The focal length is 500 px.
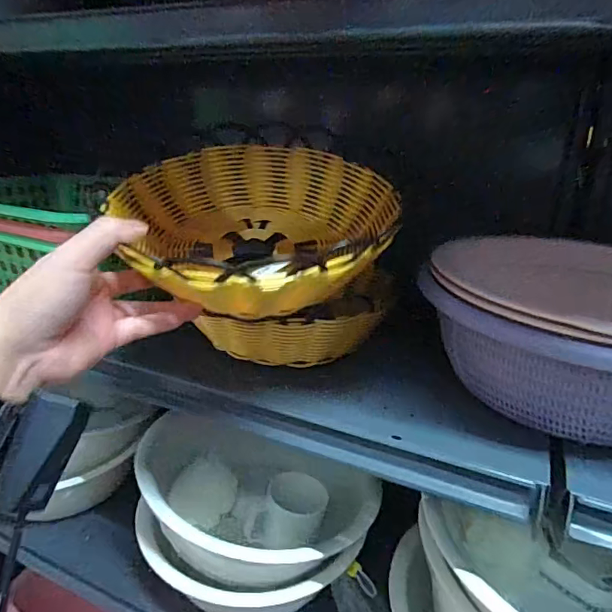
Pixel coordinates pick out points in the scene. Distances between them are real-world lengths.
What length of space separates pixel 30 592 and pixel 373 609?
81.6 cm

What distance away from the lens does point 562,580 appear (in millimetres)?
556

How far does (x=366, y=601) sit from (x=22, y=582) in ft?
2.59

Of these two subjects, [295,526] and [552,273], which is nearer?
[552,273]

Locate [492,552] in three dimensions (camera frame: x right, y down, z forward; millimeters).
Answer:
(209, 278, 568)

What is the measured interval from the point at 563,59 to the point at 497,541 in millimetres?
519

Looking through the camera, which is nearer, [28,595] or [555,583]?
[555,583]

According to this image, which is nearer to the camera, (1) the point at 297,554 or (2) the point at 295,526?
(1) the point at 297,554

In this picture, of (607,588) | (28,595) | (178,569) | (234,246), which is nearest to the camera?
(234,246)

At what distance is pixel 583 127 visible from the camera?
0.52 m

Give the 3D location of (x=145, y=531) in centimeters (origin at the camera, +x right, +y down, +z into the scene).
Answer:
(-21.1, 29.5, 64.4)

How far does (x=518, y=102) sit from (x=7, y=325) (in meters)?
0.53

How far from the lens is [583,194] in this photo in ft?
1.78

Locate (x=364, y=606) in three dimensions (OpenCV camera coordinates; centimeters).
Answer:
(7.4, 38.6, 64.2)

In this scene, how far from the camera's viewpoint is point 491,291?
0.60 meters

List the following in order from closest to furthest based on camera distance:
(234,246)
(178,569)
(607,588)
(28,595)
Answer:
1. (234,246)
2. (607,588)
3. (178,569)
4. (28,595)

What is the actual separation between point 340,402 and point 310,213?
0.21 metres

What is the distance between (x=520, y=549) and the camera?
56.8cm

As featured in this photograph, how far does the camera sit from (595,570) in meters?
0.55

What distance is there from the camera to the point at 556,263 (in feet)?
1.87

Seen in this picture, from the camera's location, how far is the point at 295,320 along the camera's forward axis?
18.36 inches

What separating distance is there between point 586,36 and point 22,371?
565mm

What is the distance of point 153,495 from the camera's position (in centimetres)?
58.0
